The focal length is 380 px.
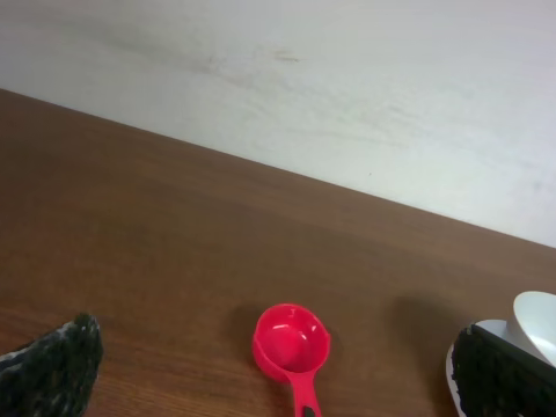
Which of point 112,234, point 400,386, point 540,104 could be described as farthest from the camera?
point 540,104

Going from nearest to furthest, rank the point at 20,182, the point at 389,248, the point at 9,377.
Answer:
1. the point at 9,377
2. the point at 20,182
3. the point at 389,248

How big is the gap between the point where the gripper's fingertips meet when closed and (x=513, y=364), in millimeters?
51

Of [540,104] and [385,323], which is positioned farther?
[540,104]

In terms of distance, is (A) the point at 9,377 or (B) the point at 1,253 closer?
(A) the point at 9,377

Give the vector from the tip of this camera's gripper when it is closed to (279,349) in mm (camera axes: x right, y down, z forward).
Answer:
(1, 80, 207)

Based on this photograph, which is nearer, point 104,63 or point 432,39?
point 432,39

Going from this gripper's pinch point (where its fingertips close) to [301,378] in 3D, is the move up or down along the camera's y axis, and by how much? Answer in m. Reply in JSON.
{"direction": "down", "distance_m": 0.085}

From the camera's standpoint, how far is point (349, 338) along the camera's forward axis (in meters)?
0.34

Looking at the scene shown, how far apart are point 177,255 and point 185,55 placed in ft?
1.11

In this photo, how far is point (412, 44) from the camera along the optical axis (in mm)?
527

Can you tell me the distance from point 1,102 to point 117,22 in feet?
0.70

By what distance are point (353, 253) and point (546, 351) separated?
0.700ft

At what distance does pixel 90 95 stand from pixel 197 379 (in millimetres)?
522

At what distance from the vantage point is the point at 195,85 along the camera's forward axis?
23.13 inches

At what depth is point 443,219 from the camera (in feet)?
2.07

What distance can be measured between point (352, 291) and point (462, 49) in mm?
382

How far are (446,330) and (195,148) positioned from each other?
44.0cm

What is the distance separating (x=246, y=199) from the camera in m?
0.51

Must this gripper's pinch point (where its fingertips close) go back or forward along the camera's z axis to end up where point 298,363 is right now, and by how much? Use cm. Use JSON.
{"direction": "forward", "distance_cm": 19.8}

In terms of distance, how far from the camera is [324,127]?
1.959ft

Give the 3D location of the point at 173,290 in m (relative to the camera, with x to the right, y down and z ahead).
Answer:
(-0.093, 0.072, 0.335)

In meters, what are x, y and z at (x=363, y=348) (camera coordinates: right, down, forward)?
(0.076, 0.125, 0.335)

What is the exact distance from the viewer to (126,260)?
1.155 ft

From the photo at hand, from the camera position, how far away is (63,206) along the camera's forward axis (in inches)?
15.51

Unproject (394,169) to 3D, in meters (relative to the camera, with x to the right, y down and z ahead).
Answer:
(0.192, -0.064, 0.617)

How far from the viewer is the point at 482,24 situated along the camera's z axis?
1.661ft
